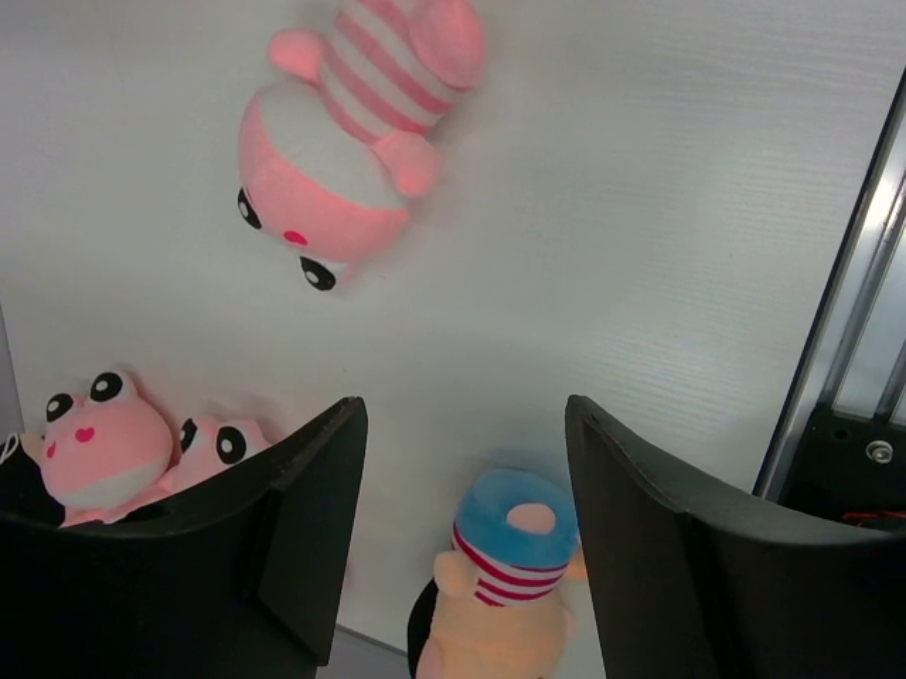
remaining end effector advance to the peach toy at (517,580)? The peach toy at (517,580) is 2.7 centimeters ahead.
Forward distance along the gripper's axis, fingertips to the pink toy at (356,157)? About 19.2 centimeters.
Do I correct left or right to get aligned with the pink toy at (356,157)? Pretty sure it's left.
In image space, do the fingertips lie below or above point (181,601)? The fingertips appear above point (181,601) in the shot.
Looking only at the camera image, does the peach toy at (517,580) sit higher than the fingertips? No.
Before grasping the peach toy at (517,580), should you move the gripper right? yes
